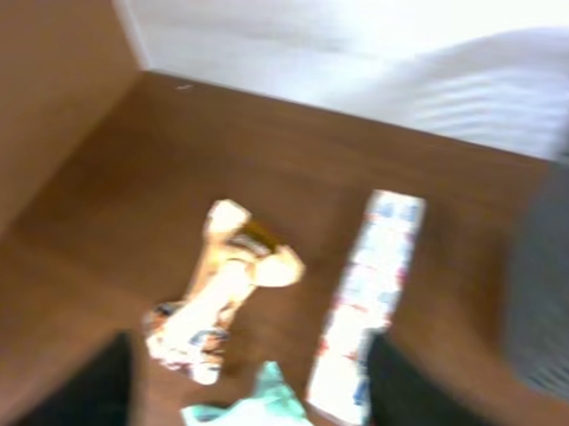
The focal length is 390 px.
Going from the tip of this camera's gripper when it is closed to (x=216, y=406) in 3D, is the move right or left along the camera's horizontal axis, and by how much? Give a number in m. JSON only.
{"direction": "left", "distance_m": 0.073}

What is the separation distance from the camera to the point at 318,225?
0.561m

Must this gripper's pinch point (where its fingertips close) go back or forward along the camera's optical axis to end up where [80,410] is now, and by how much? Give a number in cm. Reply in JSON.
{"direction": "back", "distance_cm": 3.6}

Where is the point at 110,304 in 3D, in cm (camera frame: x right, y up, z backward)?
(-23.7, -12.5, -51.2)

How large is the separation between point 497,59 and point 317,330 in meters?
0.416

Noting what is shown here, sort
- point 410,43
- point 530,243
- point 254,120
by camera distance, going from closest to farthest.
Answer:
point 530,243, point 410,43, point 254,120

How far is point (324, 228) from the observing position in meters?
0.558

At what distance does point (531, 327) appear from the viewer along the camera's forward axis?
0.364 m

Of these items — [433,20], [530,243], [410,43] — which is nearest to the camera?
[530,243]

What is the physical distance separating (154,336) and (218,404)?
10.9cm

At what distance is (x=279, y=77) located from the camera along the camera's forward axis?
26.58 inches

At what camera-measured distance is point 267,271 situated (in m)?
0.494

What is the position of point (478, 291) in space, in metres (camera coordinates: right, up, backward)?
(0.242, -0.099, -0.493)

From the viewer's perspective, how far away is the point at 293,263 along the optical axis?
1.636 feet

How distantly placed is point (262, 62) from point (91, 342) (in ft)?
1.675

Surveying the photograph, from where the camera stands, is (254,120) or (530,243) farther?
(254,120)

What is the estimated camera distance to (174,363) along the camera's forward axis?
1.446 feet

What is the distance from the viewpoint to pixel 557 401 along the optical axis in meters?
0.422

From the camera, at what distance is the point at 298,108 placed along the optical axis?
2.290 ft

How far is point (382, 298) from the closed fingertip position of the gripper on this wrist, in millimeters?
355

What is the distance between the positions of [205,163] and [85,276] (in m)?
0.253

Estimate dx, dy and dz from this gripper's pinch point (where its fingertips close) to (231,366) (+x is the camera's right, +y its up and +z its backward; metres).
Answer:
(-0.058, -0.151, -0.366)

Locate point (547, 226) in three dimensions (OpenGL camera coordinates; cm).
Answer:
(24.6, -1.3, -37.2)

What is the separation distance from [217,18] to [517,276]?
1.865 feet

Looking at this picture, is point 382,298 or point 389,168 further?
point 389,168

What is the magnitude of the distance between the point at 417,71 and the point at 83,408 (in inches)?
23.57
